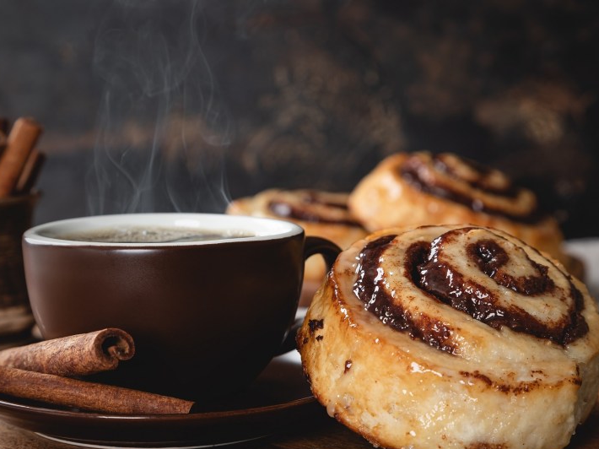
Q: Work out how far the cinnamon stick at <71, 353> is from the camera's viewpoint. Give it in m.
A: 0.388
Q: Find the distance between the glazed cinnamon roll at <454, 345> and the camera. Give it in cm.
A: 36.8
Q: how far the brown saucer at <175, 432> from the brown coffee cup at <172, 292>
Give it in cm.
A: 5.0
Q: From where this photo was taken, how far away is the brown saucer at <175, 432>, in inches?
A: 14.3
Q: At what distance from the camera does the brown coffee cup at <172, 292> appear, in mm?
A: 389
